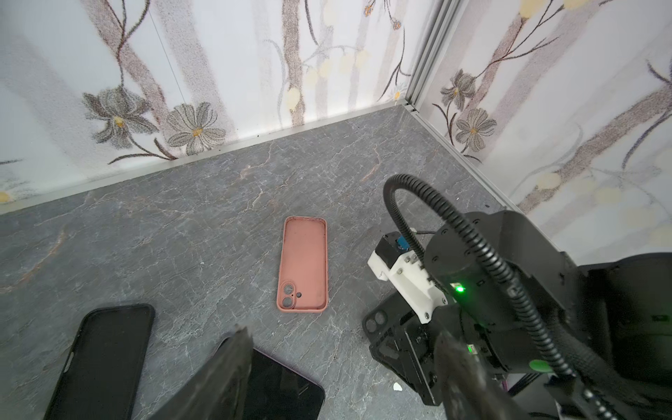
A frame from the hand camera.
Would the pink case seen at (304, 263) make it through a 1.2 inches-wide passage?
nope

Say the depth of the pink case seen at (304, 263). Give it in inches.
14.9 inches

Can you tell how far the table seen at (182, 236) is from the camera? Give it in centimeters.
36.9 centimeters

